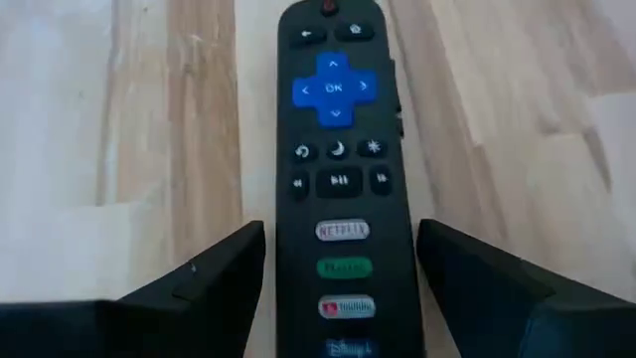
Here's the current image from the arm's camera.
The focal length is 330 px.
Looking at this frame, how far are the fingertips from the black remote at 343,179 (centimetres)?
2.5 centimetres away.
